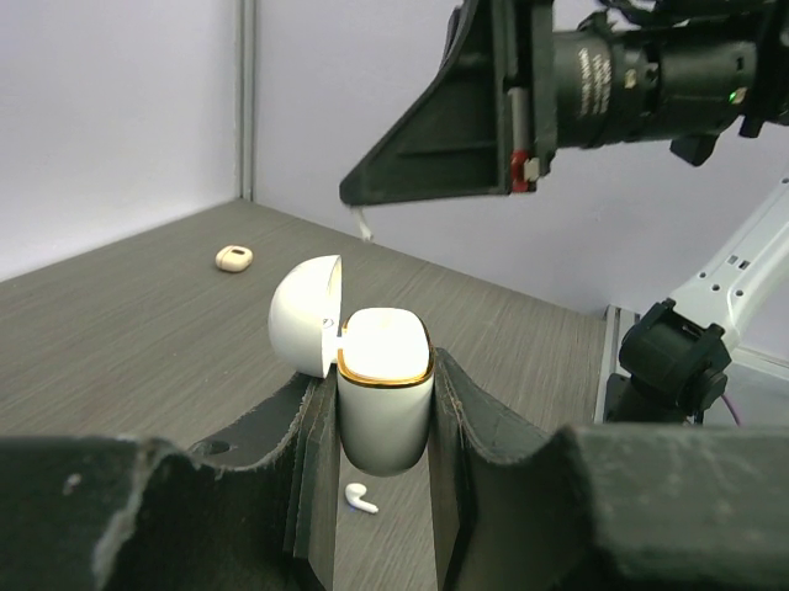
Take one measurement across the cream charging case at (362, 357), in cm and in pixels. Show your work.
Physical size ≈ 5.2 cm
Opposite edges: (299, 265), (424, 447)
Apparent size = √((424 - 299)² + (447 - 265)²) = 221 px
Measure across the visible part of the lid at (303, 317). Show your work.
Physical size ≈ 2.6 cm
Opposite edges: (299, 371), (309, 260)
Apparent size = √((309 - 299)² + (371 - 260)²) = 111 px
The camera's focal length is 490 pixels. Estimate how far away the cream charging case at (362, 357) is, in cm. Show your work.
Distance = focal length × physical size / apparent size = 490 × 5.2 / 221 = 11.5 cm
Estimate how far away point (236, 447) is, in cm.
7.2
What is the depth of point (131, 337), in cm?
53.3
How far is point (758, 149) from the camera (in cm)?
62.6
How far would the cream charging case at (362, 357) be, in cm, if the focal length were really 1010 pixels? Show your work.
Distance = focal length × physical size / apparent size = 1010 × 5.2 / 221 = 23.8 cm
